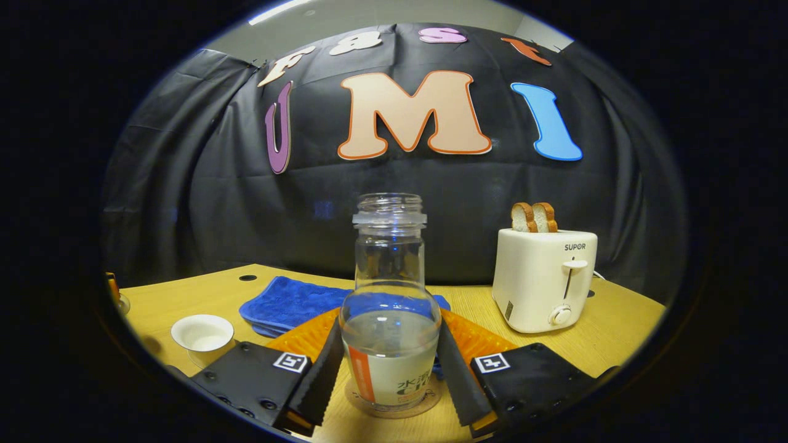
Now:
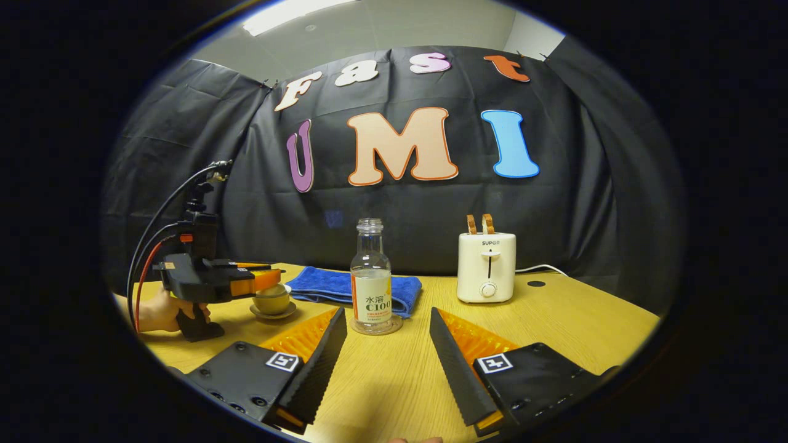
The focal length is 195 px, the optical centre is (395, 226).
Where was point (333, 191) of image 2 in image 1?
[318, 169]
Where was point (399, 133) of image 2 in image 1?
[410, 94]
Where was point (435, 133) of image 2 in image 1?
[459, 97]
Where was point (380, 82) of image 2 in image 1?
[384, 48]
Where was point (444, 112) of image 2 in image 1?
[468, 77]
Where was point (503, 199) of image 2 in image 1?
[547, 184]
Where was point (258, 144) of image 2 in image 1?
[235, 122]
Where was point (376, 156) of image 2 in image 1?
[378, 121]
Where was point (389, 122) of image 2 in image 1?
[396, 83]
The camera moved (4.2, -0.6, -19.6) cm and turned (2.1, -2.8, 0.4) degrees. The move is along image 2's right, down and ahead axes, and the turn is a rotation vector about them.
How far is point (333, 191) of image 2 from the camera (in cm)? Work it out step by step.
In image 1: (318, 169)
Lens distortion: too large to triangulate
Depth by eye ≈ 68.2 cm
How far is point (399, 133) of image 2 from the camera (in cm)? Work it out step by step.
In image 1: (410, 94)
Lens distortion: too large to triangulate
Depth by eye ≈ 60.7 cm
